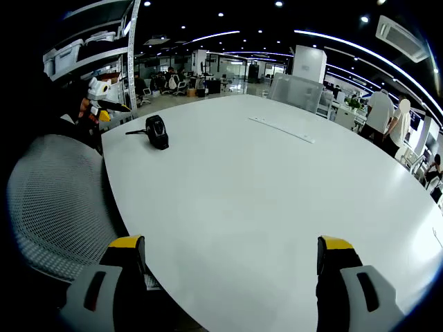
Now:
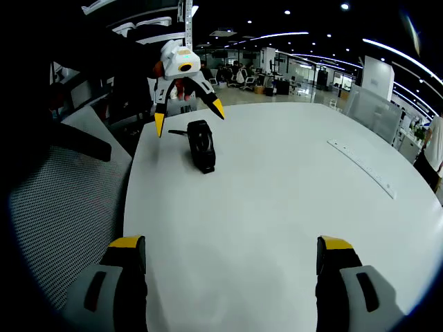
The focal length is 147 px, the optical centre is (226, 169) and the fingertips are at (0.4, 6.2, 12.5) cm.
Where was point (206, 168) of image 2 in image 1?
[163, 145]
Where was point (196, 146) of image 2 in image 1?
[155, 131]
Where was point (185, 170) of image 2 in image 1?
[148, 152]
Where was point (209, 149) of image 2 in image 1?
[163, 132]
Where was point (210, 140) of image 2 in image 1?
[163, 126]
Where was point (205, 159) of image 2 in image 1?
[162, 141]
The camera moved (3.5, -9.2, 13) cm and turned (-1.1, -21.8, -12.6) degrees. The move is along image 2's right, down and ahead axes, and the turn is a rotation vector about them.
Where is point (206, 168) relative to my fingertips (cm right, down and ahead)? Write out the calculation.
In image 1: (163, 145)
Lens distortion: too large to triangulate
Estimated depth ≈ 29.3 cm
Right of the camera ≈ -4.1 cm
Down from the camera ≈ -0.3 cm
Offset = (right, down, depth) − fingertips = (-4.1, -0.3, 29.3) − (0.4, 6.2, 12.5) = (-4.5, -6.5, 16.8) cm
Between the fingers? no
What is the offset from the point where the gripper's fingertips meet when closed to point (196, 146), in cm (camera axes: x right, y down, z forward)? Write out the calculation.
In image 1: (155, 131)
Lens distortion: too large to triangulate
Estimated depth ≈ 28.9 cm
Right of the camera ≈ -6.0 cm
Down from the camera ≈ -4.8 cm
Offset = (right, down, depth) − fingertips = (-6.0, -4.8, 28.9) − (0.4, 6.2, 12.5) = (-6.4, -11.0, 16.4) cm
Between the fingers? no
